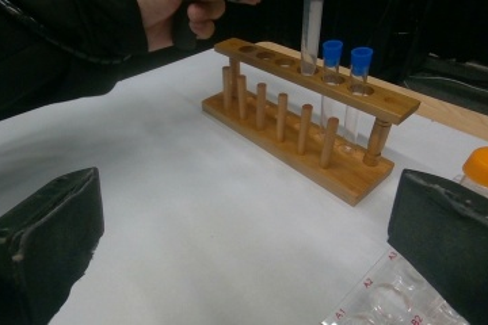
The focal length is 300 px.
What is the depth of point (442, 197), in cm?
6.9
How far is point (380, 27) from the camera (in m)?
1.322
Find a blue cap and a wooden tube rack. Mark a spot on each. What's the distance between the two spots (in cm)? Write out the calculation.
Blue cap: at (332, 45), depth: about 26.3 cm
Wooden tube rack: at (351, 172), depth: about 28.8 cm
Offset in the image plane: about 11.9 cm
Depth offset = 28.8 - 26.3 = 2.5 cm
Distance = sqrt(offset in the image plane^2 + depth offset^2) = sqrt(11.9^2 + 2.5^2) = 12.2 cm
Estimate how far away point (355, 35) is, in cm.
137.7
